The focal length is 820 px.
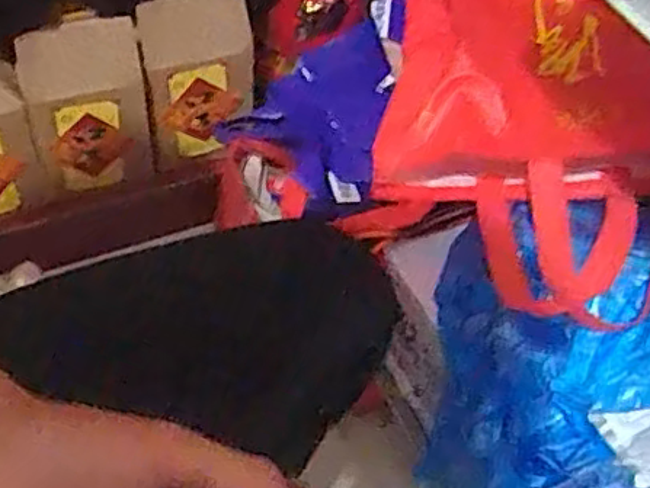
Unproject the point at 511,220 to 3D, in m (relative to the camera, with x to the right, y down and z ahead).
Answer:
(0.152, -0.021, 0.679)

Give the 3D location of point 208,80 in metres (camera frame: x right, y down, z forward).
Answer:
(-0.127, -0.178, 0.873)

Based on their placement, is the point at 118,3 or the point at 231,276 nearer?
the point at 118,3

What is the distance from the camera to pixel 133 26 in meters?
0.812

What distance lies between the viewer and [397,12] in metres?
0.848

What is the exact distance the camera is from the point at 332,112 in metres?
0.832

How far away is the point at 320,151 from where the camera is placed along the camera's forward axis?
0.804 metres

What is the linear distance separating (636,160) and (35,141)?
57.7 cm

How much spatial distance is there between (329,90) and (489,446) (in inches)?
16.13

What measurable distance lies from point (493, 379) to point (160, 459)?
37.3cm

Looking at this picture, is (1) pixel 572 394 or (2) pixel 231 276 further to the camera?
(2) pixel 231 276

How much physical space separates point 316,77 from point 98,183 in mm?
277

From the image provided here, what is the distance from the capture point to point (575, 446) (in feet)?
1.886

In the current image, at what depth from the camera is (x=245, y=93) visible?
35.91 inches

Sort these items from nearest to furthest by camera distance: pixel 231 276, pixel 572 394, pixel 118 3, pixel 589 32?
pixel 572 394, pixel 589 32, pixel 118 3, pixel 231 276

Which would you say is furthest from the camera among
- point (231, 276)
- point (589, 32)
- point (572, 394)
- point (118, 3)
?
point (231, 276)

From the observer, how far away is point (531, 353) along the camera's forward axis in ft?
1.971

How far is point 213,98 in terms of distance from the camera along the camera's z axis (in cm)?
89.5

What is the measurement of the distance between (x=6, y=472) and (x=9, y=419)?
1.8 centimetres

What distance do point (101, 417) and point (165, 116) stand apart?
25.17 inches

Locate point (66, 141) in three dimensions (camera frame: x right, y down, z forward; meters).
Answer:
(-0.275, -0.109, 0.853)

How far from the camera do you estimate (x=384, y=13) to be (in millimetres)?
850
